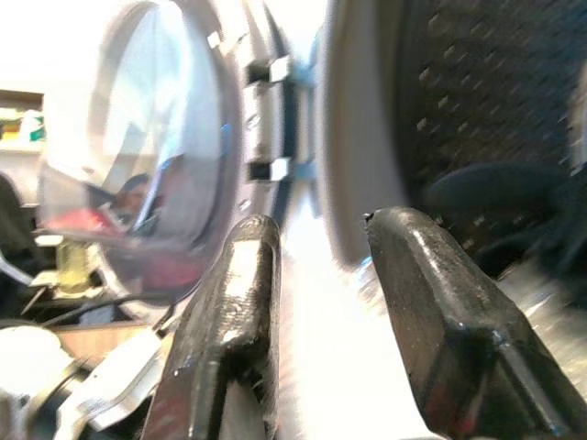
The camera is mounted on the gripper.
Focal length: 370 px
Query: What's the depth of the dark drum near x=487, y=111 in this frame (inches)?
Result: 16.7
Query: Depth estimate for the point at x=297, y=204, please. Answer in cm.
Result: 32.7
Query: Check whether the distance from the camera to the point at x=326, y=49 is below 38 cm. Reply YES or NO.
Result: YES
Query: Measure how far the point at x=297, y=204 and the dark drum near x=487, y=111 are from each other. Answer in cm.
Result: 26.6
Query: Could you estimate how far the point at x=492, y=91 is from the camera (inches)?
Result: 16.6
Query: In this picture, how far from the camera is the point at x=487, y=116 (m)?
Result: 0.427
